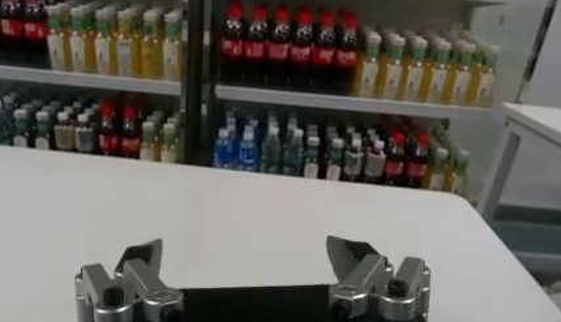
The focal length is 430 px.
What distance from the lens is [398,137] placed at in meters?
1.45

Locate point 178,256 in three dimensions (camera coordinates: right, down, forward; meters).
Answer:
(-0.100, 0.093, 0.414)

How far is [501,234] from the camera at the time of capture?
2222 millimetres

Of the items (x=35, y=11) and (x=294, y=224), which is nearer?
(x=294, y=224)

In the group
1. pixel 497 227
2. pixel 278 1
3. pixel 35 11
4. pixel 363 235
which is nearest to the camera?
pixel 363 235

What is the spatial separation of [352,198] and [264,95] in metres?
0.84

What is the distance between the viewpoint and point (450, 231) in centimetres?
52.2

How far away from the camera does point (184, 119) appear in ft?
4.27

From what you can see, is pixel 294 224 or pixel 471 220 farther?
pixel 471 220

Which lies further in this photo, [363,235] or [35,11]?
[35,11]

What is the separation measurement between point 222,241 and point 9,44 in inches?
49.67

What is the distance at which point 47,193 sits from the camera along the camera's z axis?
493mm

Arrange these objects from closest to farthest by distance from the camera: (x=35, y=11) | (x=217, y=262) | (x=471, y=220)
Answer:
(x=217, y=262), (x=471, y=220), (x=35, y=11)

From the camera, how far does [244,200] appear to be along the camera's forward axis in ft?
1.75

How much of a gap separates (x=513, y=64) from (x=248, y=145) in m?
0.84

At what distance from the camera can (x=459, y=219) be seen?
0.55m

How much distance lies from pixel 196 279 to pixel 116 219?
135mm

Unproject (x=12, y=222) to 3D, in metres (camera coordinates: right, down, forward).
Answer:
(-0.280, 0.064, 0.432)

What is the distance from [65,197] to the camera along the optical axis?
48.8 cm

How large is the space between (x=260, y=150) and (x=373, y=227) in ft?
3.23

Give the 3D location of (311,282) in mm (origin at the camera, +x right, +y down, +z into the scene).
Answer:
(28, 114, 402)

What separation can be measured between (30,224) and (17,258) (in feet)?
0.19

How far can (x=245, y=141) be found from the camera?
4.679 ft
